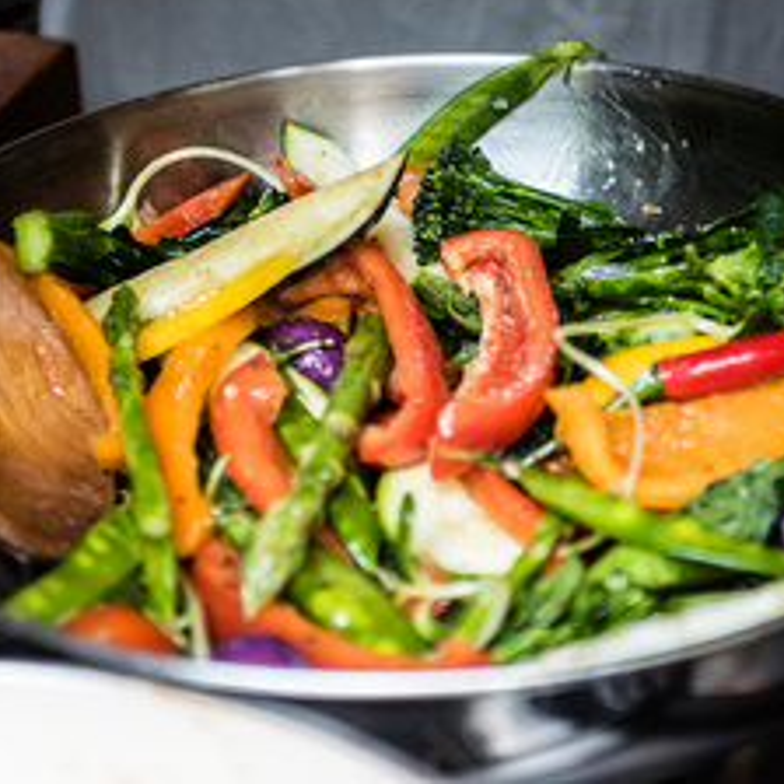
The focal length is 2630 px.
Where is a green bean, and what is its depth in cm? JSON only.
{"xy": [141, 463], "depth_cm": 58.9}
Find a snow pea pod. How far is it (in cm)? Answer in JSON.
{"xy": [656, 526], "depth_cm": 57.0}
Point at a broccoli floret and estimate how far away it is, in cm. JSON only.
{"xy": [712, 271], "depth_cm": 64.2}
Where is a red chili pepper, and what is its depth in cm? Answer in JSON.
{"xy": [782, 348], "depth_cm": 61.3}
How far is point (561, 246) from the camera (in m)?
0.672
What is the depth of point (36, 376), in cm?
62.0
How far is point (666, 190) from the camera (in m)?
0.707
